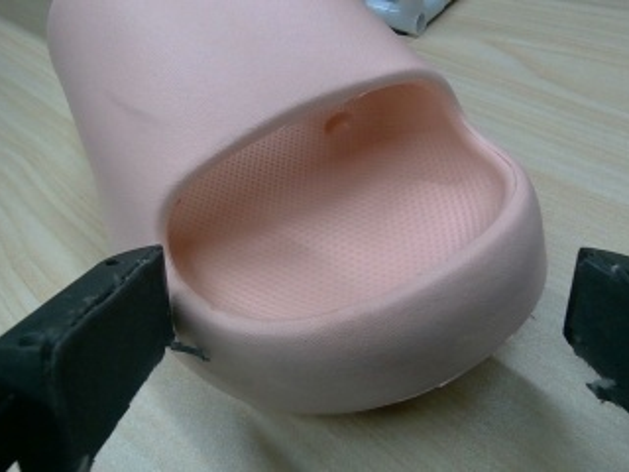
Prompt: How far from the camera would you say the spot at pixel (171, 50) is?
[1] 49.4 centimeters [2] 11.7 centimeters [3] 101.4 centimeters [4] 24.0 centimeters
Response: [2]

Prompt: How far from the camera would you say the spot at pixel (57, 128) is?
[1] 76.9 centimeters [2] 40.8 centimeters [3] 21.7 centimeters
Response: [3]

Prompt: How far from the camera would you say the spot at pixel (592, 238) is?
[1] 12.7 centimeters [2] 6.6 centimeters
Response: [1]

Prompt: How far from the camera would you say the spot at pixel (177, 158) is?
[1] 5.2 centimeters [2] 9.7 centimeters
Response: [2]

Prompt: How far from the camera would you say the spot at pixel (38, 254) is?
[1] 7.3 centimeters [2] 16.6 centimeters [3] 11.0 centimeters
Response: [2]

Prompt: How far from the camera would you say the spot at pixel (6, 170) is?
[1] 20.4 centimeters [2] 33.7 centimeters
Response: [1]

